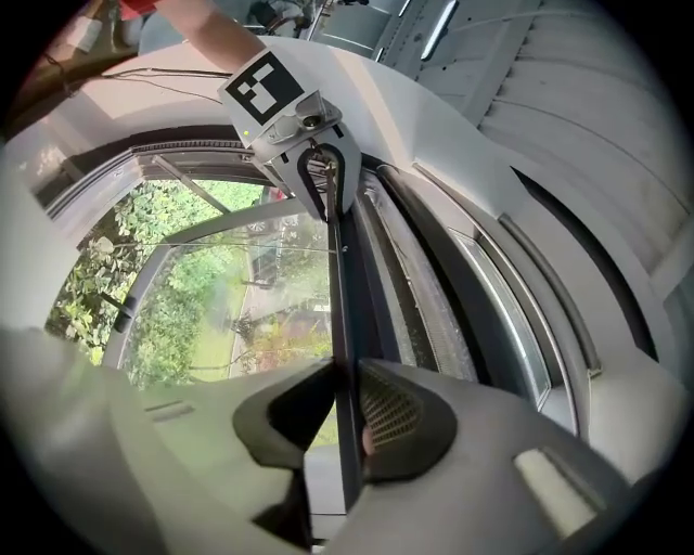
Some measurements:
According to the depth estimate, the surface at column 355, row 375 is 102 millimetres from the camera.
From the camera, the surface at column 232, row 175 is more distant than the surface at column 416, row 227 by 120 millimetres.
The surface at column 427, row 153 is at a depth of 380 millimetres.
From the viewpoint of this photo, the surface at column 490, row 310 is 140 millimetres away.
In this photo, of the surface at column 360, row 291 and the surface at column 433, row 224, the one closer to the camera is the surface at column 360, row 291.
